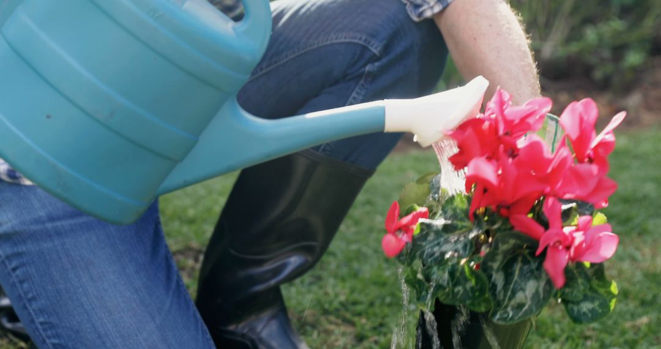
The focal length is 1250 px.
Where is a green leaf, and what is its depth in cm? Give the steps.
Position in the image: (515, 278)
Opposite edges: (510, 232), (521, 319)
Apparent size = √((521 - 510)² + (319 - 232)²) = 88 px
Real size ≈ 7.8 cm
Depth = focal length · real size / apparent size = 1250 · 7.8 / 88 = 110.8 cm
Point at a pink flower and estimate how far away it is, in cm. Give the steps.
Position in the image: (568, 240)
Opposite edges: (510, 221), (614, 252)
Apparent size = √((614 - 510)² + (252 - 221)²) = 109 px
Real size ≈ 9.5 cm
Depth = focal length · real size / apparent size = 1250 · 9.5 / 109 = 108.9 cm
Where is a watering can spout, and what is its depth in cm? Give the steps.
Position in the image: (319, 129)
Opposite edges: (165, 179), (482, 97)
Apparent size = √((482 - 165)² + (179 - 97)²) = 327 px
Real size ≈ 31.9 cm
Depth = focal length · real size / apparent size = 1250 · 31.9 / 327 = 121.9 cm
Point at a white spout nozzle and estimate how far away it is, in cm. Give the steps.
Position in the image: (434, 111)
Opposite edges: (384, 129), (486, 90)
Apparent size = √((486 - 384)² + (129 - 90)²) = 109 px
Real size ≈ 10.3 cm
Depth = focal length · real size / apparent size = 1250 · 10.3 / 109 = 118.1 cm
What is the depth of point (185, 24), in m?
1.144
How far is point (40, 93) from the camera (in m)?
1.171
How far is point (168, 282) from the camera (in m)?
1.485
